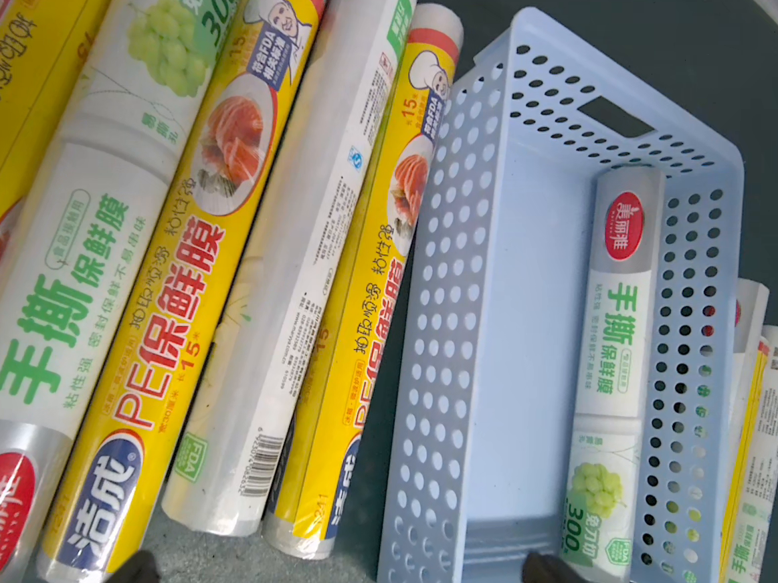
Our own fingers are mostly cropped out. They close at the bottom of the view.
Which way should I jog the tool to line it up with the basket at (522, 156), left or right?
Right
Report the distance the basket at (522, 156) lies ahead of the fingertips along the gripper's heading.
About 305 millimetres
